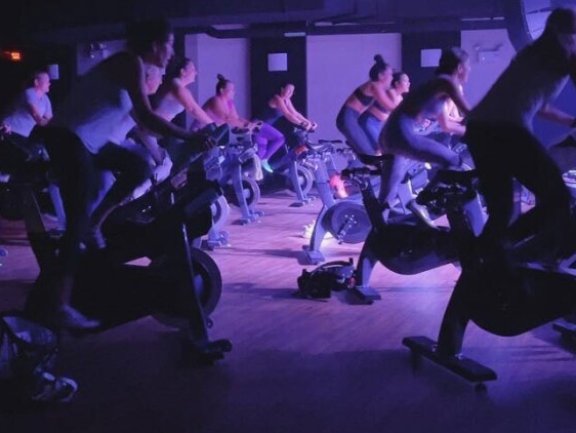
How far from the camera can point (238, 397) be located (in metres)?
3.40

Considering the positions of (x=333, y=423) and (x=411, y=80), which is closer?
(x=333, y=423)

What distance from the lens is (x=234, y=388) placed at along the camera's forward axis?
352cm

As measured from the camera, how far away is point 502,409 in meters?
3.31

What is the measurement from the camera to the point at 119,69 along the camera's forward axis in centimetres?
374

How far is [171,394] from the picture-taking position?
3431 mm

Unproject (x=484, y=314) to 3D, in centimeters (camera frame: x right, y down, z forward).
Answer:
(97, 48, 383)

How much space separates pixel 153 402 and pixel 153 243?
961 mm

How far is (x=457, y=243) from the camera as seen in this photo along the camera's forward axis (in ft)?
13.1

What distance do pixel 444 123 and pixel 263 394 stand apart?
3.29 m

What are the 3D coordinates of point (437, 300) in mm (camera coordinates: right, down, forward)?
(1022, 570, 5299)

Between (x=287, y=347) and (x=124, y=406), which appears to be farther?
(x=287, y=347)

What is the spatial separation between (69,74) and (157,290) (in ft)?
38.1

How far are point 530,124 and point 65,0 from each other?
37.4 feet

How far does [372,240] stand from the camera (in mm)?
5011

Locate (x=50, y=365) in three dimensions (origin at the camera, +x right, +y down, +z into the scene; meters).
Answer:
(-1.20, 0.75, 3.73)

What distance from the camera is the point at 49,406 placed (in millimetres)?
3239

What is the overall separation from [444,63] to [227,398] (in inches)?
107

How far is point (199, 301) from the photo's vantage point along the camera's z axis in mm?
4155

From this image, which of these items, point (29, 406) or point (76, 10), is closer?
point (29, 406)

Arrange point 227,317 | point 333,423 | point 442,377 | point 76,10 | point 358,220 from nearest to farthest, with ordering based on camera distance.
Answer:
point 333,423 → point 442,377 → point 227,317 → point 358,220 → point 76,10

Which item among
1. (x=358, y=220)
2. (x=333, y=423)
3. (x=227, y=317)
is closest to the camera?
(x=333, y=423)

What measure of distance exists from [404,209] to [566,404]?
3.32m
